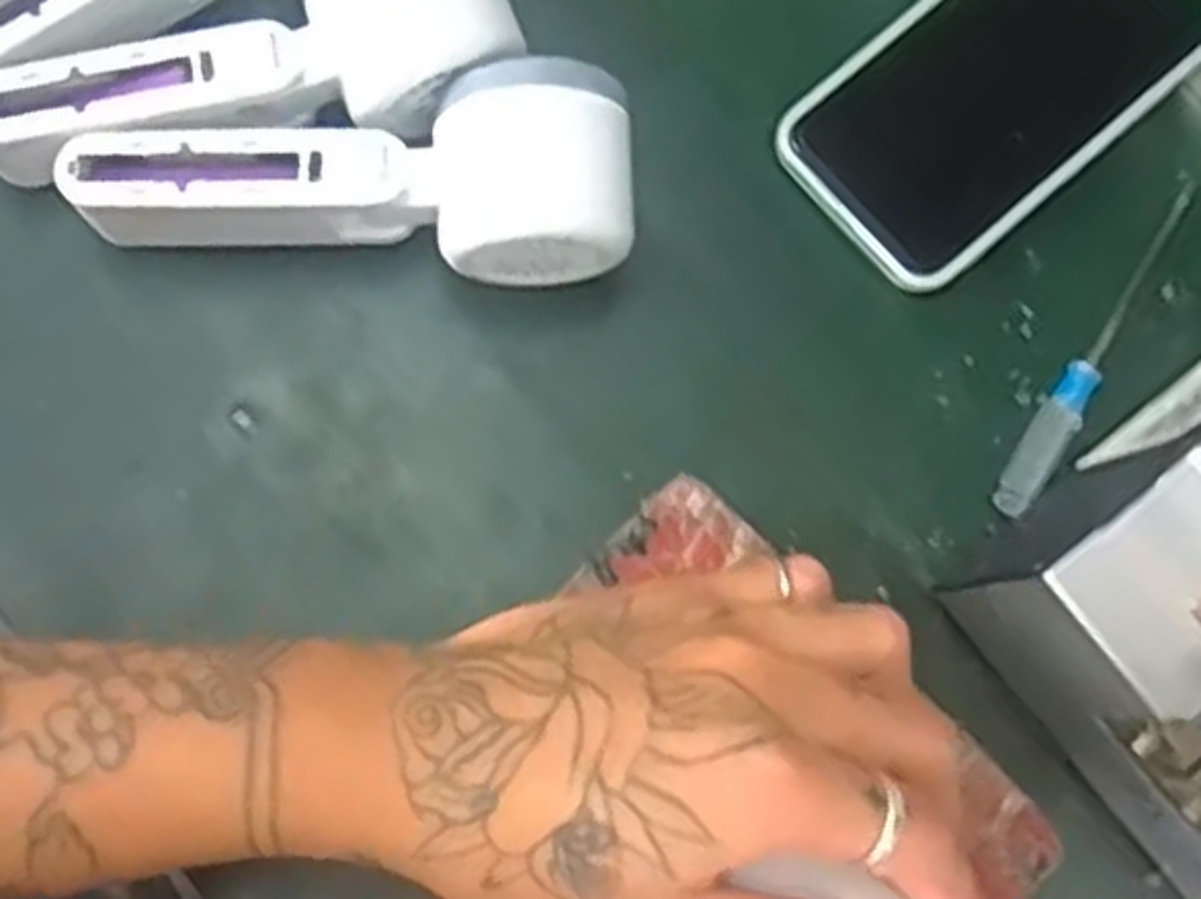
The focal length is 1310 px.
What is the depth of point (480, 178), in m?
0.365
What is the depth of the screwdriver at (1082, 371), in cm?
41.5
